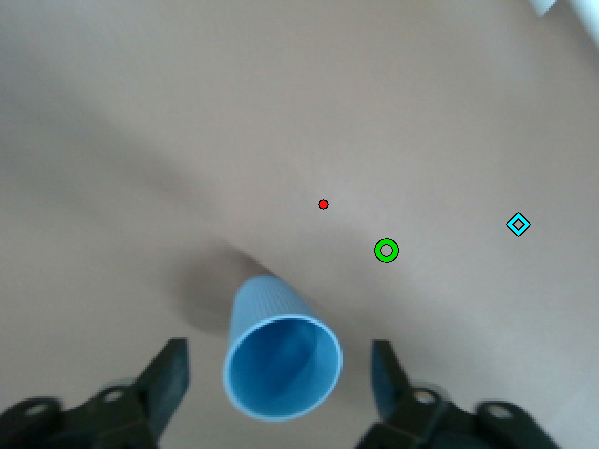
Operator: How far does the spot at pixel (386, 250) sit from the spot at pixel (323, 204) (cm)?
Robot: approximately 7.8 cm
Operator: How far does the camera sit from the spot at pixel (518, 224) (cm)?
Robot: approximately 37.1 cm
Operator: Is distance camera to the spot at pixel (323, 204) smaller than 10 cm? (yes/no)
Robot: no
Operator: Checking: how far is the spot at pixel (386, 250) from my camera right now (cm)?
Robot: approximately 34.4 cm
